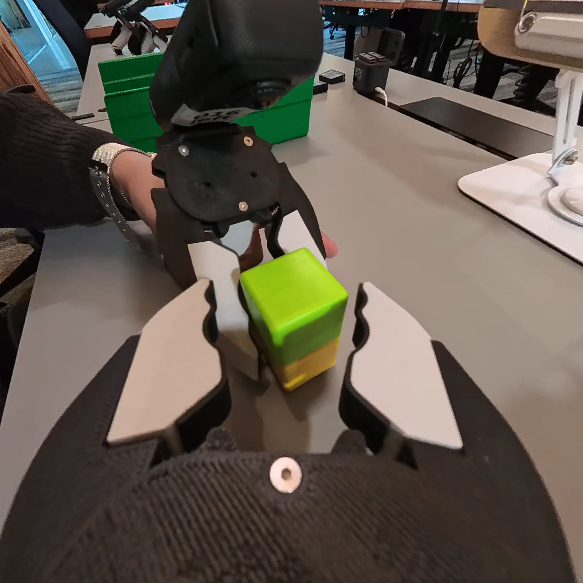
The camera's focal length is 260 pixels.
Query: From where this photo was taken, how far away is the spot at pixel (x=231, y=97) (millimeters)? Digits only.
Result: 100
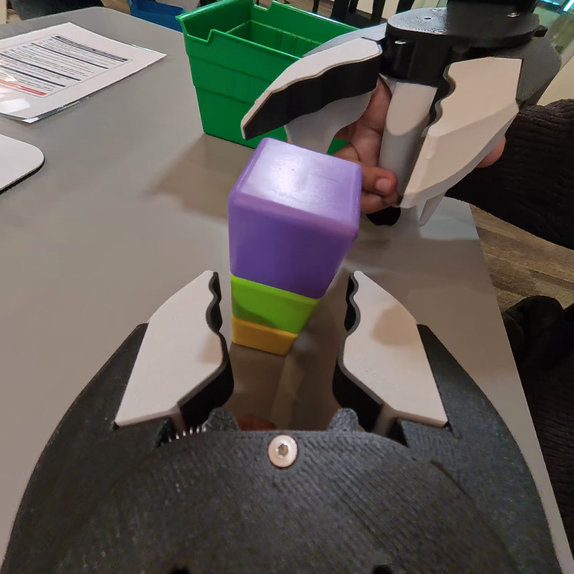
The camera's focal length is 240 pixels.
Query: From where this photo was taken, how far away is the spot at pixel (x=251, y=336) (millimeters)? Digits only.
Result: 153
